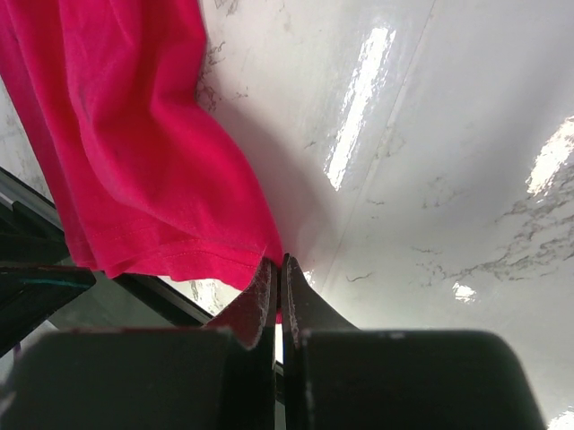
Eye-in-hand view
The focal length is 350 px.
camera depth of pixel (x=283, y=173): 15.4cm.
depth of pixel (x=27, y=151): 26.2cm.
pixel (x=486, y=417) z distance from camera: 2.9cm.
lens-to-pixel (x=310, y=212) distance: 15.4cm.
